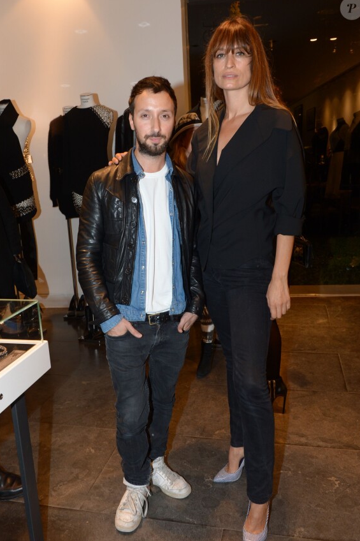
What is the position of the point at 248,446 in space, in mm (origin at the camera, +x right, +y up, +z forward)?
(243, -619, 1776)

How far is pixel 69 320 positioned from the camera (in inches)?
178

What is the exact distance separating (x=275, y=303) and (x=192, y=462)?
1003 millimetres

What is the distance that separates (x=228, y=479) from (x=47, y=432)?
3.30 feet

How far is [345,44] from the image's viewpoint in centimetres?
464

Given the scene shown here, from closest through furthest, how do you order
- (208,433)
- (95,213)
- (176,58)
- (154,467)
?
(95,213) < (154,467) < (208,433) < (176,58)

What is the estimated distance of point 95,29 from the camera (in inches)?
175

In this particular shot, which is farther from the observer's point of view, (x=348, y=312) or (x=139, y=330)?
(x=348, y=312)

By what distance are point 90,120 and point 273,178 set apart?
267cm

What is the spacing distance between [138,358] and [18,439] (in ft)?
1.68

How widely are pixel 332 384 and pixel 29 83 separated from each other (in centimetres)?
366

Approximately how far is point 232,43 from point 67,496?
74.5 inches

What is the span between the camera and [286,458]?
2.34m

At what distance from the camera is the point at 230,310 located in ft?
5.94

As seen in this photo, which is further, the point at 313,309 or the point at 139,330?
the point at 313,309

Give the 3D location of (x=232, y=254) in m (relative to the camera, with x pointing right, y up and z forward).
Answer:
(0.19, 0.06, 1.79)

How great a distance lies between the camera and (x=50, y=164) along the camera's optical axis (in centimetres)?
433

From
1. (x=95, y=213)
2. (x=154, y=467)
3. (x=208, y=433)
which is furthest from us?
(x=208, y=433)

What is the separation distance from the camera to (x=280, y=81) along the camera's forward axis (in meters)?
4.79

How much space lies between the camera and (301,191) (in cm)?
172

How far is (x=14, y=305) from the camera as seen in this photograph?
141 centimetres

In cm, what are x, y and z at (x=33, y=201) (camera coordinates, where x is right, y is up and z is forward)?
(-112, 53, 386)

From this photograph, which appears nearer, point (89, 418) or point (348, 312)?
point (89, 418)
